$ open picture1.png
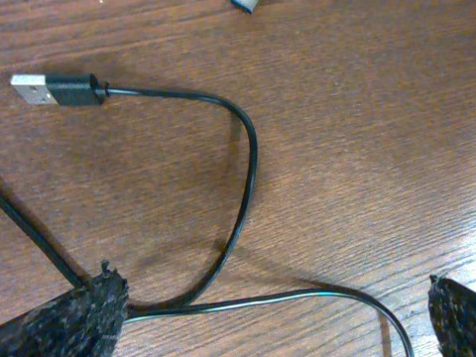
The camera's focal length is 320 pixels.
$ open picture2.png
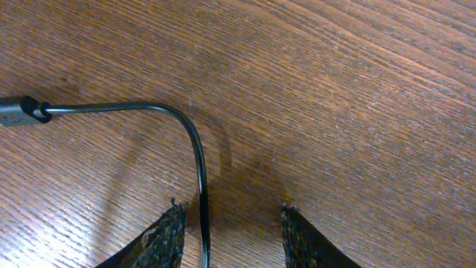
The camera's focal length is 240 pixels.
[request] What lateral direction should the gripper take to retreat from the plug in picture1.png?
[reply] right
